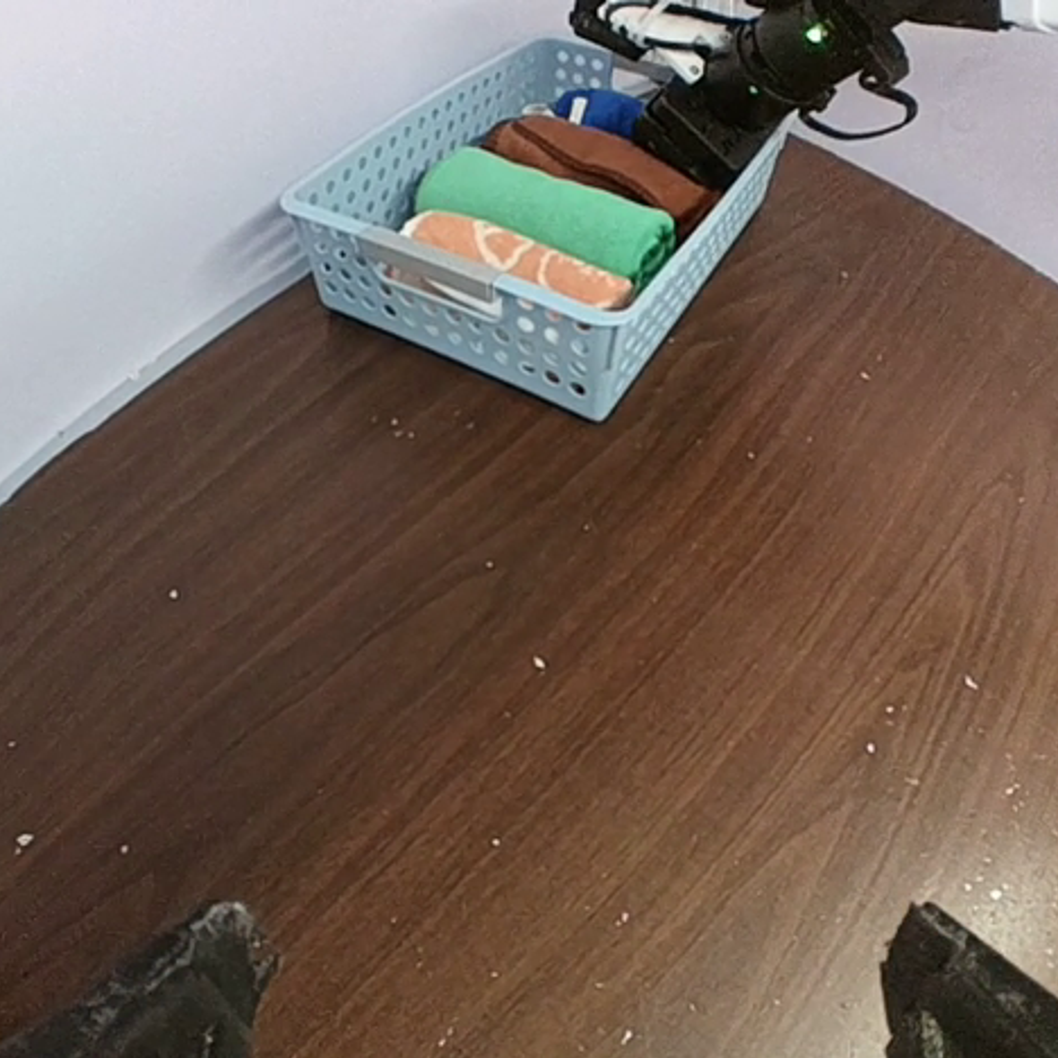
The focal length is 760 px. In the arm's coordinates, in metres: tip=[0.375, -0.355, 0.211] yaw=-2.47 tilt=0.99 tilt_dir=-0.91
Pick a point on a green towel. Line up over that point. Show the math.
Green towel: pixel (609, 231)
Going straight down, the gripper lands at: (552, 983)
Gap right in the picture ≈ 0.022 m
Gap up in the picture ≈ 0.335 m
Picture right, in the arm's axes = (cos(yaw), sin(yaw)) = (cos(-2.47), sin(-2.47)) = (-0.783, -0.622)
Picture up, in the arm's axes = (-sin(yaw), cos(yaw)) = (0.622, -0.783)
Move = gap right * picture right + gap up * picture up = 0.022 * (-0.783, -0.622) + 0.335 * (0.622, -0.783) = (0.191, -0.276) m
Target = tip + move = (0.375, -0.355) + (0.191, -0.276) = (0.566, -0.631) m
Length of the move = sqrt(0.191^2 + (-0.276)^2) = 0.336 m
Lined up already (within 0.02 m)? 0.336 >= 0.02, so no
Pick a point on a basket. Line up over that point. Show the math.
Basket: pixel (512, 328)
Going straight down, the gripper lands at: (552, 983)
Gap right in the picture ≈ -0.025 m
Gap up in the picture ≈ 0.283 m
Picture right, in the arm's axes = (cos(yaw), sin(yaw)) = (cos(-2.47), sin(-2.47)) = (-0.783, -0.622)
Picture up, in the arm's axes = (-sin(yaw), cos(yaw)) = (0.622, -0.783)
Move = gap right * picture right + gap up * picture up = -0.025 * (-0.783, -0.622) + 0.283 * (0.622, -0.783) = (0.196, -0.206) m
Target = tip + move = (0.375, -0.355) + (0.196, -0.206) = (0.571, -0.561) m
Length of the move = sqrt(0.196^2 + (-0.206)^2) = 0.284 m
Lined up already (within 0.02 m)? 0.284 >= 0.02, so no
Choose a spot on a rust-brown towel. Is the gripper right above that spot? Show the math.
Rust-brown towel: pixel (573, 152)
Going straight down, the gripper lands at: (552, 983)
Gap right in the picture ≈ 0.003 m
Gap up in the picture ≈ 0.425 m
Picture right, in the arm's axes = (cos(yaw), sin(yaw)) = (cos(-2.47), sin(-2.47)) = (-0.783, -0.622)
Picture up, in the arm's axes = (-sin(yaw), cos(yaw)) = (0.622, -0.783)
Move = gap right * picture right + gap up * picture up = 0.003 * (-0.783, -0.622) + 0.425 * (0.622, -0.783) = (0.262, -0.335) m
Target = tip + move = (0.375, -0.355) + (0.262, -0.335) = (0.637, -0.690) m
Length of the move = sqrt(0.262^2 + (-0.335)^2) = 0.425 m
Lined up (within 0.02 m)? 0.425 >= 0.02, so no
